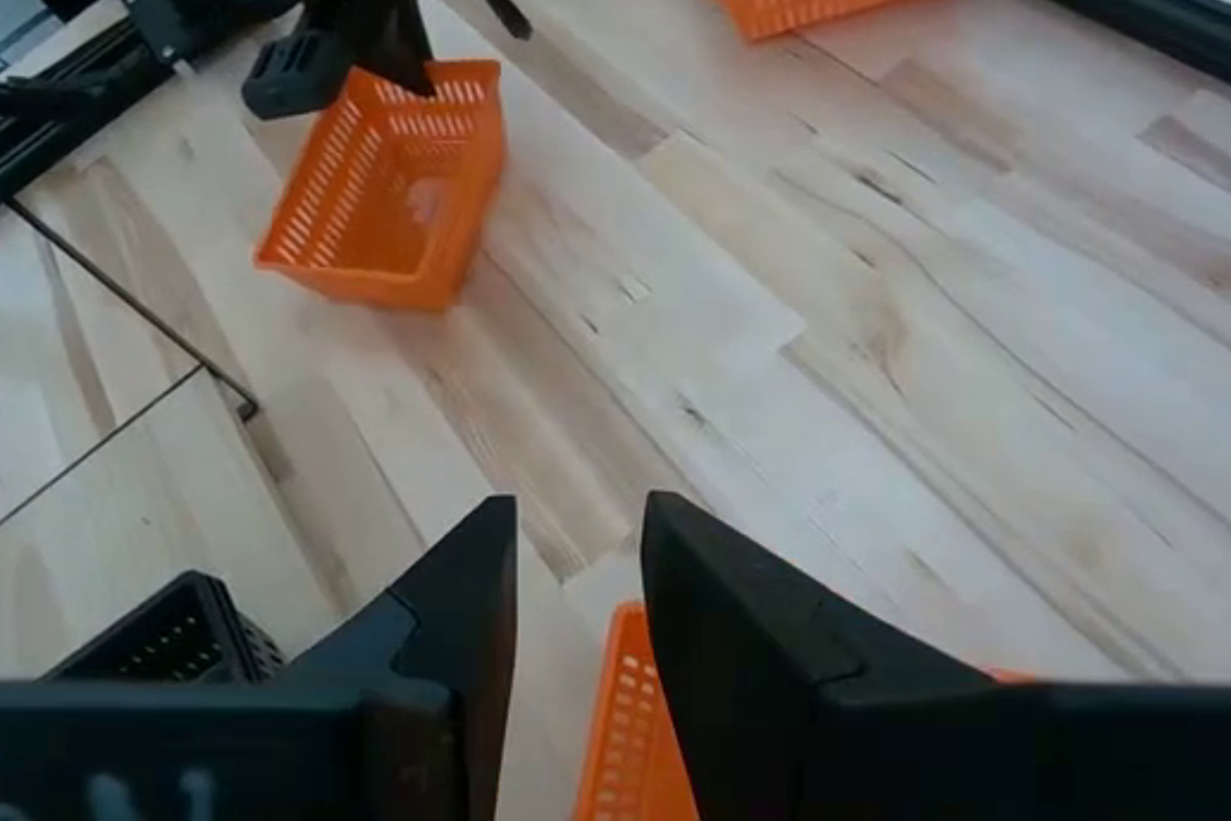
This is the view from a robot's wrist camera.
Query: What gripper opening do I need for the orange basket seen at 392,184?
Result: Something like 12 cm.
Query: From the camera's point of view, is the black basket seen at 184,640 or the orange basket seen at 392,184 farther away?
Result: The orange basket is the farther one.
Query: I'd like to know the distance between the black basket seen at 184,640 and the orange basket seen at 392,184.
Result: Around 32 cm.
